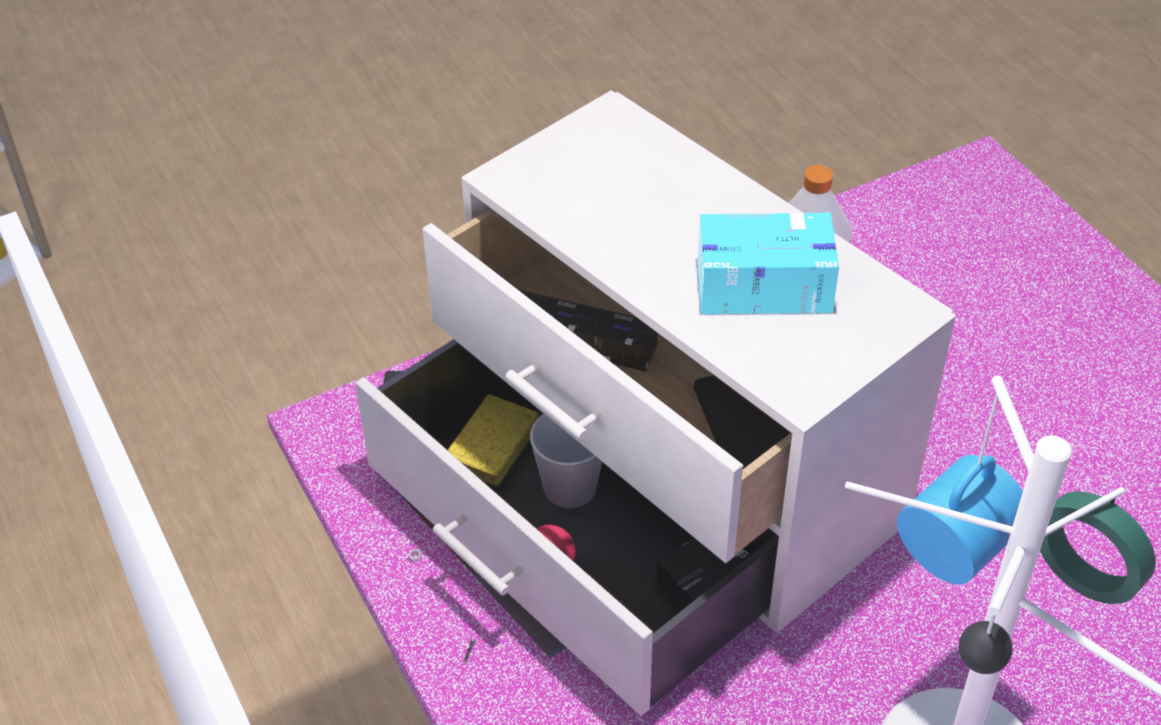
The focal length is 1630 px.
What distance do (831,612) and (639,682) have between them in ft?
0.840

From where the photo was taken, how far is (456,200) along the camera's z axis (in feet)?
11.710

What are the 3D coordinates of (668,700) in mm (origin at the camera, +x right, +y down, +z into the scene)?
(89, 345, 1660)

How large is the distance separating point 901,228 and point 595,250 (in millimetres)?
645

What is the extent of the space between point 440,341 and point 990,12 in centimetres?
171.0

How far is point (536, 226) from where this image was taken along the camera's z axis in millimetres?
1671

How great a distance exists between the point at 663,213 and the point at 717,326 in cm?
17.1

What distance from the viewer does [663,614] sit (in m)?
1.712

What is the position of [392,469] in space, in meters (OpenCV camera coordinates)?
(-0.209, 0.119, 1.809)

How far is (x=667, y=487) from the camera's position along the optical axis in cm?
157.8

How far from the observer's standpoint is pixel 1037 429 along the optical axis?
190.3 centimetres

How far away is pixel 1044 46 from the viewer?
3930mm

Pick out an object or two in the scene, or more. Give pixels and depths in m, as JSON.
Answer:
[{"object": "ball", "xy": [985, 648], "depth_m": 1.300}, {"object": "box", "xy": [767, 263], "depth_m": 1.539}]

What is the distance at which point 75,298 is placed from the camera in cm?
337.3

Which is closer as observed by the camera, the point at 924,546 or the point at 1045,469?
the point at 1045,469

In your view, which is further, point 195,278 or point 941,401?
point 195,278

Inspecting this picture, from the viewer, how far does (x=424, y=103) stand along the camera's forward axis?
12.483ft
